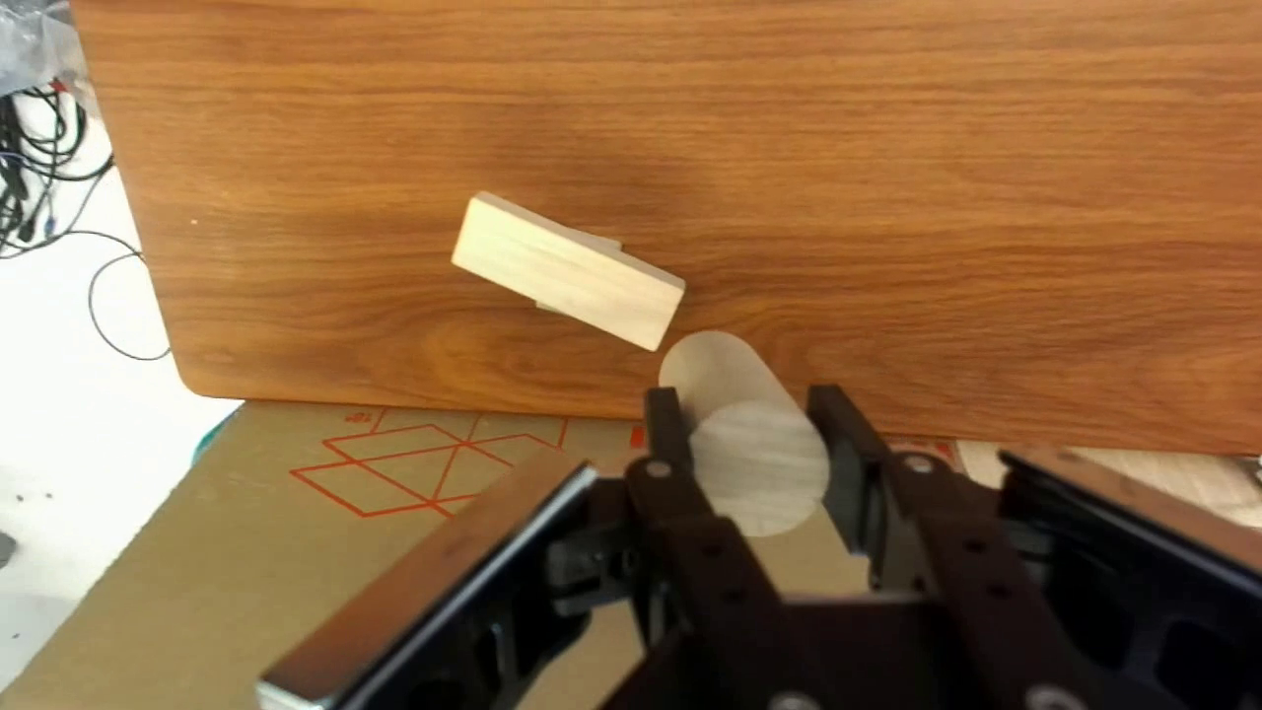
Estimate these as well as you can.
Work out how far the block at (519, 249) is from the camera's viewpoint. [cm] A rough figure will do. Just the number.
28
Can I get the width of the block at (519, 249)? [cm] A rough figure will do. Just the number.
3
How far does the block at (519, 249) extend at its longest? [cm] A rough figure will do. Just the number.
9
